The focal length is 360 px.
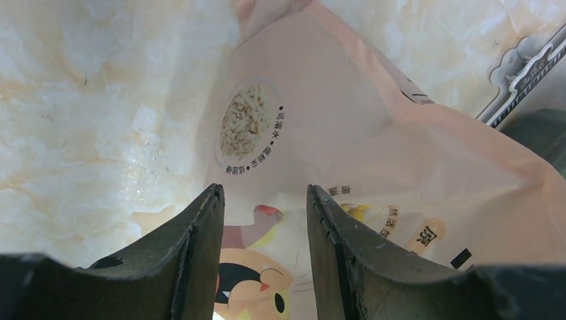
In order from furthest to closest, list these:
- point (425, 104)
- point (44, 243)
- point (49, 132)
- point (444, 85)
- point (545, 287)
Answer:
point (444, 85)
point (44, 243)
point (49, 132)
point (425, 104)
point (545, 287)

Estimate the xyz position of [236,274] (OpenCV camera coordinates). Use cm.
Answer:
(-2.4, 5.9, 19.0)

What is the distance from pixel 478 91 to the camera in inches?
12.07

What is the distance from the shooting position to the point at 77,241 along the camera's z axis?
0.798ft

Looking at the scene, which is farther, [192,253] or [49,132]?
[49,132]

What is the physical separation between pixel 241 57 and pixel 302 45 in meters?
0.041

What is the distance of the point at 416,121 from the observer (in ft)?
0.561

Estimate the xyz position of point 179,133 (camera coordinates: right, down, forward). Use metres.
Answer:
(-0.068, -0.018, 0.236)

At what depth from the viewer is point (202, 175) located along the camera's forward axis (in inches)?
9.99

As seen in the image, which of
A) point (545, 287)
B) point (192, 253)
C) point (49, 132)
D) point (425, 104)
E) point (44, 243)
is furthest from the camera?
point (44, 243)

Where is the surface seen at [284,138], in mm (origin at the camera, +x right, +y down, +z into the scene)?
(0, -11, 188)

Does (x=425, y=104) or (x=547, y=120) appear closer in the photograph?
(x=425, y=104)

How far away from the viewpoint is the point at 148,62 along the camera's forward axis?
0.695ft

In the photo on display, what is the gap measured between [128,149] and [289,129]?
111 millimetres

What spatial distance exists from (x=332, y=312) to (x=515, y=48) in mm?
300

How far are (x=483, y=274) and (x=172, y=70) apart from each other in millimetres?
212

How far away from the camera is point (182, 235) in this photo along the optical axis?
9.1 cm

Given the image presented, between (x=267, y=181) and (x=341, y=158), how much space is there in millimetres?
40

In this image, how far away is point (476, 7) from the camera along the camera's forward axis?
0.273 metres

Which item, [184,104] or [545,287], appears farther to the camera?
[184,104]

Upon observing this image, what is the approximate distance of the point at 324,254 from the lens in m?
0.105

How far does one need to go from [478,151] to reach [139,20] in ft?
0.616

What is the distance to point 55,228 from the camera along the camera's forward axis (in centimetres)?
23.4
